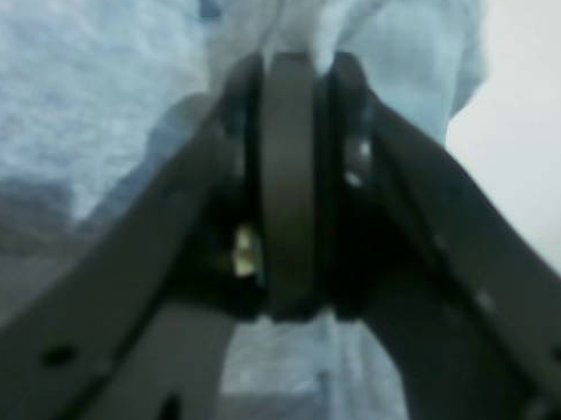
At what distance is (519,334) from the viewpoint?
0.191ft

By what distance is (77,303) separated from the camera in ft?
0.227

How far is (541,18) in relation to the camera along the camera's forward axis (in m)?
0.237

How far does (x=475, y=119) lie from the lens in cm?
23.5

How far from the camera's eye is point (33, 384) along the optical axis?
0.059 metres

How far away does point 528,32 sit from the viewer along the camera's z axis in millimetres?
236

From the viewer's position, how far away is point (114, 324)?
0.065 meters

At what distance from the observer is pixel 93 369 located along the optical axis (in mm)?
60
